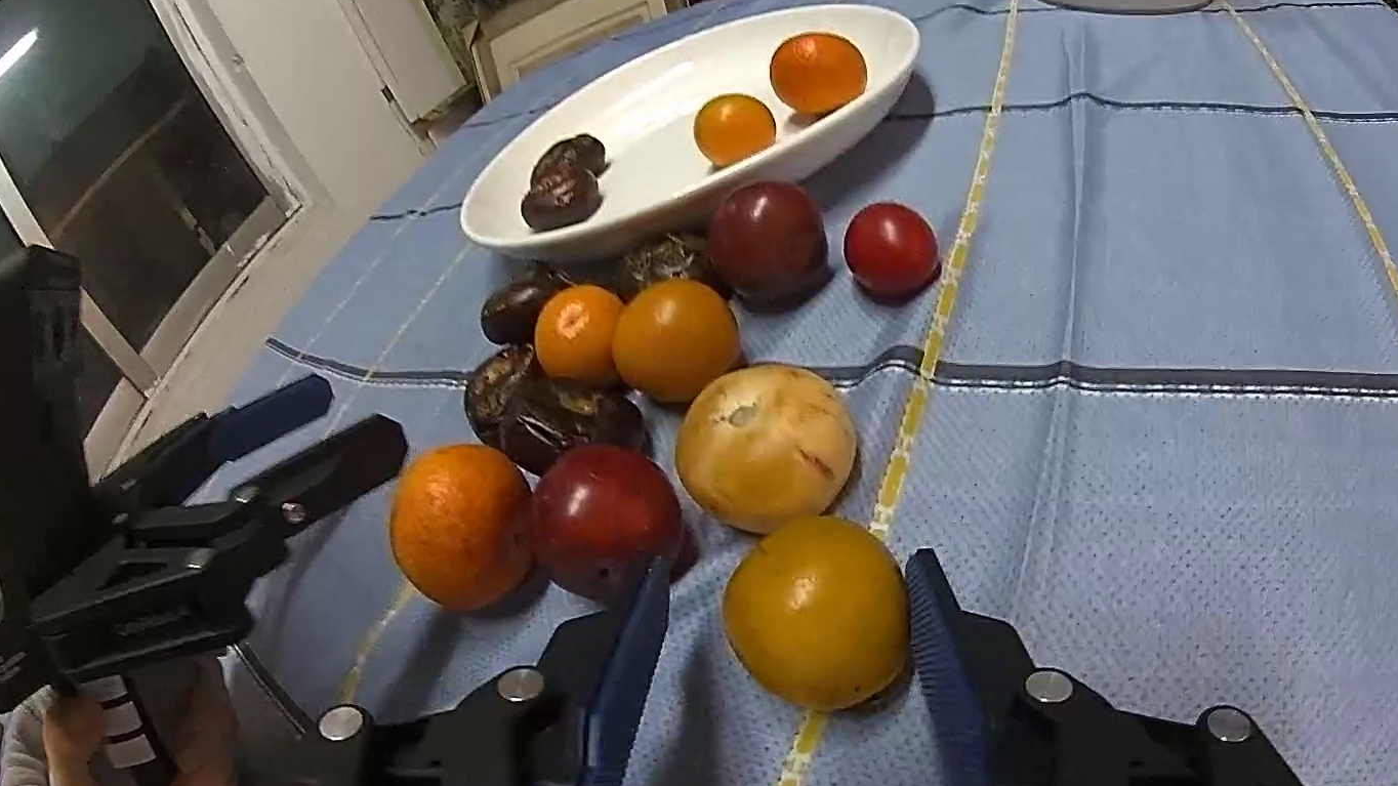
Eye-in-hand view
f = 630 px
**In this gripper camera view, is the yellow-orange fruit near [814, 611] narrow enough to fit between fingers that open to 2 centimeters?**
No.

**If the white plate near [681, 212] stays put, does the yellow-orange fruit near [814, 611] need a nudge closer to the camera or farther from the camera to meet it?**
Farther.

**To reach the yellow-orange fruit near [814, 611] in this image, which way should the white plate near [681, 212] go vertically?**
Down.

